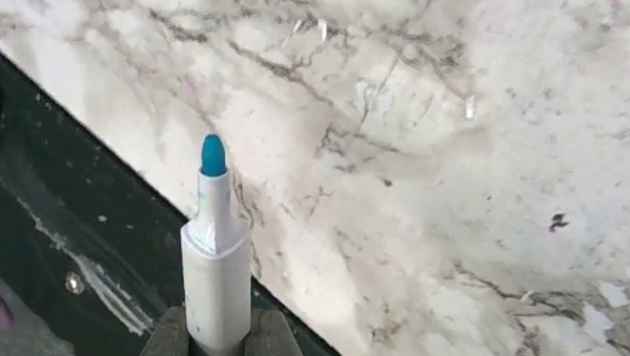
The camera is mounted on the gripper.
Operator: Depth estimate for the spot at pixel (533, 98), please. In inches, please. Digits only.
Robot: 7.1
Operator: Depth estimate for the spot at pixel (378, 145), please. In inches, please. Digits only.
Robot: 8.2
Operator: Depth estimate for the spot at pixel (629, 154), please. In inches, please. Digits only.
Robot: 6.8
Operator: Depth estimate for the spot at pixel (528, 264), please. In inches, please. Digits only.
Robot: 7.5
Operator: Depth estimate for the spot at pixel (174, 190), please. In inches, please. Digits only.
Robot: 10.3
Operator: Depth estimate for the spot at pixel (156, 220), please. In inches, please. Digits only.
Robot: 10.7
